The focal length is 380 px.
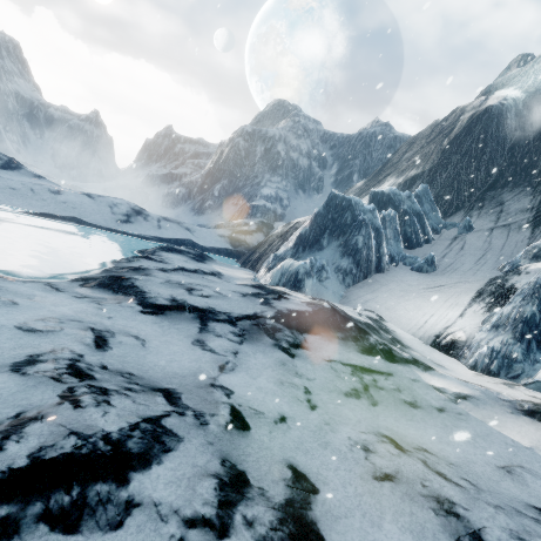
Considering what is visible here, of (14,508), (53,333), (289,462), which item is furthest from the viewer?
(53,333)

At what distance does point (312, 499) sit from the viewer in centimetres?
502

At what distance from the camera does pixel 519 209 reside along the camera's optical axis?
33016 millimetres

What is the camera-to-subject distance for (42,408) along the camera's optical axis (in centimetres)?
472

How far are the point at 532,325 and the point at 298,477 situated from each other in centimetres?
1548

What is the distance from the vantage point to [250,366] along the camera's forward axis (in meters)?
8.85

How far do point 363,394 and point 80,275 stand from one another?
38.7ft

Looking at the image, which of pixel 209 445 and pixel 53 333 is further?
pixel 53 333

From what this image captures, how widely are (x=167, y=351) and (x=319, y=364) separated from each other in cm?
405

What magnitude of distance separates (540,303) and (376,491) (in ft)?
50.9

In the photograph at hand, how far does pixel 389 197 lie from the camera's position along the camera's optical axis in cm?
3331

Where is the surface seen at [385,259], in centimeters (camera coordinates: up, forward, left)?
(76, 2655, -814)

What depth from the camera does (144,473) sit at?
419 centimetres

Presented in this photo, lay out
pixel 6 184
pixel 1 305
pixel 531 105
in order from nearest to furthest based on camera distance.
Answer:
pixel 1 305
pixel 6 184
pixel 531 105

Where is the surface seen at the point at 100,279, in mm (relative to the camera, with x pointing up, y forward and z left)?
(-323, 13186, 5965)

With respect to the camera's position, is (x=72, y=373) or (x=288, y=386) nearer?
(x=72, y=373)

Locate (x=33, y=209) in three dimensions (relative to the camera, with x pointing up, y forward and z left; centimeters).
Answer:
(549, 3374, 2127)

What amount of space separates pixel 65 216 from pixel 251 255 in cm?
1650

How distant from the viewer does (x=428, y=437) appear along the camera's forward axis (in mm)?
8124

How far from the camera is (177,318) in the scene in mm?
10891

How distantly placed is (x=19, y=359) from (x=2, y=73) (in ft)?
329

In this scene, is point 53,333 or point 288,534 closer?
point 288,534

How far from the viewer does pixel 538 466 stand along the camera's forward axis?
25.7 ft
